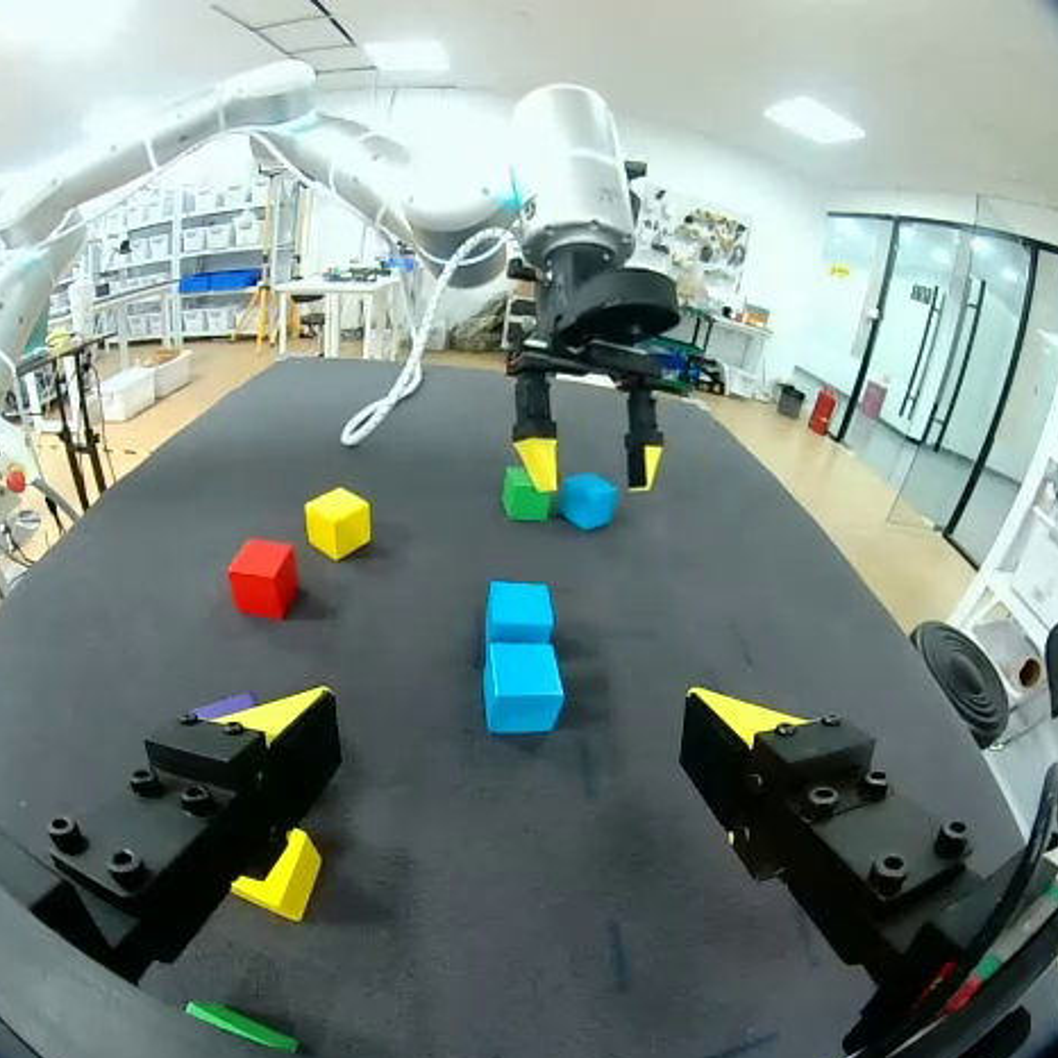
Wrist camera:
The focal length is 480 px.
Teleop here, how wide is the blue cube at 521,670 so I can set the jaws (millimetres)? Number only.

32

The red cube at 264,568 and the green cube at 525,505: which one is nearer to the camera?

red cube

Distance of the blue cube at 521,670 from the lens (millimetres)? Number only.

200

